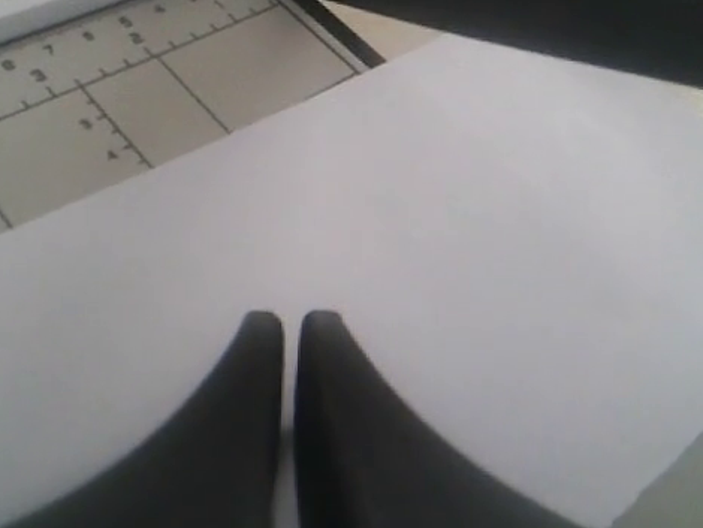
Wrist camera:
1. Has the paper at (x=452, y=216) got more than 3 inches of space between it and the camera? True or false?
True
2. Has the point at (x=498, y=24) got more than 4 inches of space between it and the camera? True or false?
True
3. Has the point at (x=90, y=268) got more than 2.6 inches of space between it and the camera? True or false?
True
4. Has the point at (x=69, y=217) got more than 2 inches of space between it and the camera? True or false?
True
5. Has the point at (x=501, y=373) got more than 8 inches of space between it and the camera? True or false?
False
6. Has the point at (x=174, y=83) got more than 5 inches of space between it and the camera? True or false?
True
